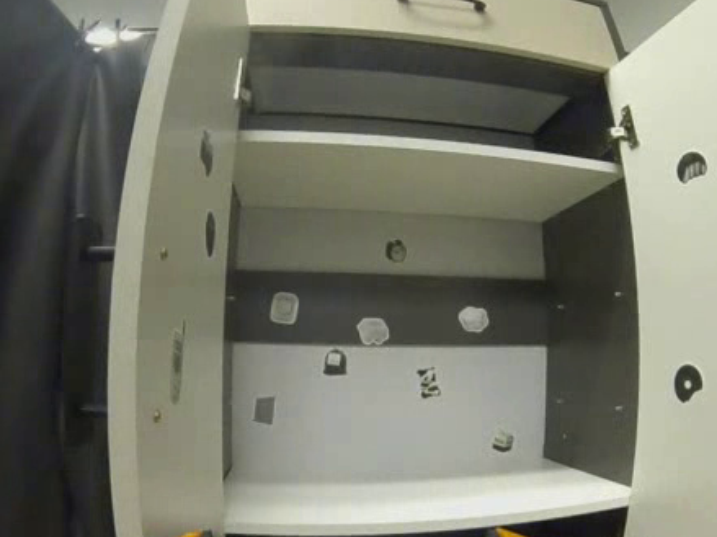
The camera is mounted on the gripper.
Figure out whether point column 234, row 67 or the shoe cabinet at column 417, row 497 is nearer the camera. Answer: point column 234, row 67
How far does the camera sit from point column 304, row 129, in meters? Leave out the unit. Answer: 0.775
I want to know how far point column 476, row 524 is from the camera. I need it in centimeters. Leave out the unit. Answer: 44.2
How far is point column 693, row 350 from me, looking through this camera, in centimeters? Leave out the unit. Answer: 41.3
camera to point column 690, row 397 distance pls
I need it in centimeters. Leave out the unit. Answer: 40.6
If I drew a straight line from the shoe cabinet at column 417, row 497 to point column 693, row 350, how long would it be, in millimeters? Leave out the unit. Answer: 350
